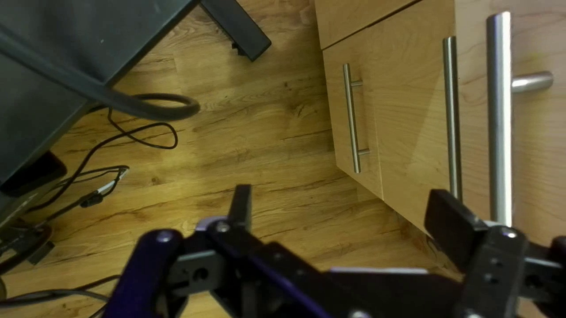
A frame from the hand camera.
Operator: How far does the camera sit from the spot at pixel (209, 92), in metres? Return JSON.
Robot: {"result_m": 0.952}
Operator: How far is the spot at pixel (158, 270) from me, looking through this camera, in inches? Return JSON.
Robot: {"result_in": 3.6}
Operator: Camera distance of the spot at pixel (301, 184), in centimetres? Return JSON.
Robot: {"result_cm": 105.1}
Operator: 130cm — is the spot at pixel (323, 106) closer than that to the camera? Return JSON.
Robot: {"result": true}
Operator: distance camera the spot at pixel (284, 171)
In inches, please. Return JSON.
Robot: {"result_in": 40.7}
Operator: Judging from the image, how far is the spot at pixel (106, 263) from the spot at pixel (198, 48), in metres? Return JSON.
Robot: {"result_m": 0.713}
